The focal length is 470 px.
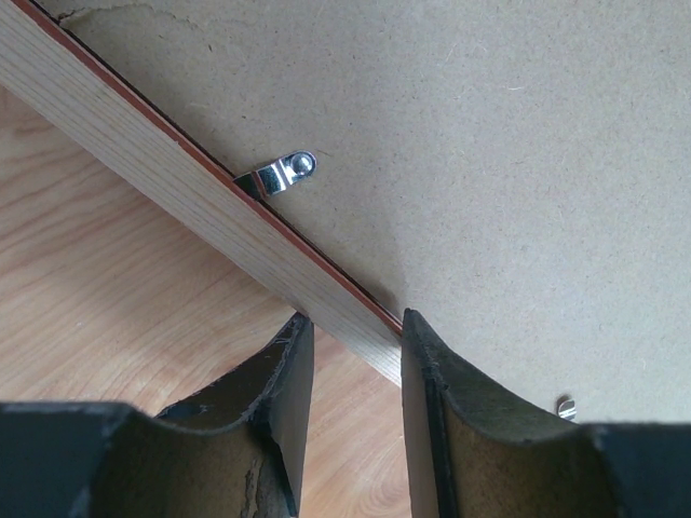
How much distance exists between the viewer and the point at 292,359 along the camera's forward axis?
100mm

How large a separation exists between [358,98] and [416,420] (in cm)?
8.2

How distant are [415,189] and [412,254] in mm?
23

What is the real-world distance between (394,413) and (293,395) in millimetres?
123

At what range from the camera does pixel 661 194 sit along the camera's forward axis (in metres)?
0.163

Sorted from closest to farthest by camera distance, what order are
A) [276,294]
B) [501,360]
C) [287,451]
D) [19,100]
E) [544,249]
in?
[287,451]
[19,100]
[276,294]
[544,249]
[501,360]

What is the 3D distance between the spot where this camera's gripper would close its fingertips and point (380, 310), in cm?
1.1

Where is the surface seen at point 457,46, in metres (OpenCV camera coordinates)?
(0.030, -0.056, 0.123)

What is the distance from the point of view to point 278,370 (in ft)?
0.303

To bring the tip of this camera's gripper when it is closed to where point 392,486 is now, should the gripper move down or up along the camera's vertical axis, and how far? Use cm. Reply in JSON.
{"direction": "down", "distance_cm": 9.0}

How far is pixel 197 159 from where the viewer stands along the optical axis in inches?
4.58

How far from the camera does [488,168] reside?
0.143 m

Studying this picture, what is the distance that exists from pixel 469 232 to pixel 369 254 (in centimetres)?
3.4

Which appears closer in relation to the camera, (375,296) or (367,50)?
(367,50)

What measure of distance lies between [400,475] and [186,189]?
16.8 cm

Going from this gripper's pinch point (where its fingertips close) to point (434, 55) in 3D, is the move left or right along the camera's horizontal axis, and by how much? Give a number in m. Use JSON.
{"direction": "right", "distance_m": 0.020}

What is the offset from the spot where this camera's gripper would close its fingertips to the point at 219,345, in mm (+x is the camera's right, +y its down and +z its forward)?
(-46, 10, 7)

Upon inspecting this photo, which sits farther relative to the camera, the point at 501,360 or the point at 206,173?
the point at 501,360

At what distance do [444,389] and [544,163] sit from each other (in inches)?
3.73

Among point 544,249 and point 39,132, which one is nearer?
point 39,132

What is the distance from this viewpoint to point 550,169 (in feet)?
0.486

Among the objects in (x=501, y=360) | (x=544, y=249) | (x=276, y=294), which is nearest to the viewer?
(x=276, y=294)

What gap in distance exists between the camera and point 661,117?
0.148 metres

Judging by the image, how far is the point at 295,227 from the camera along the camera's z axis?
0.140m

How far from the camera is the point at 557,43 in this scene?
12.8cm

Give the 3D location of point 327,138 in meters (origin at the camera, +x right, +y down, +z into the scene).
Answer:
(-0.005, -0.033, 0.128)

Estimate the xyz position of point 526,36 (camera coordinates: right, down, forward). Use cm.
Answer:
(4.9, -6.1, 12.5)
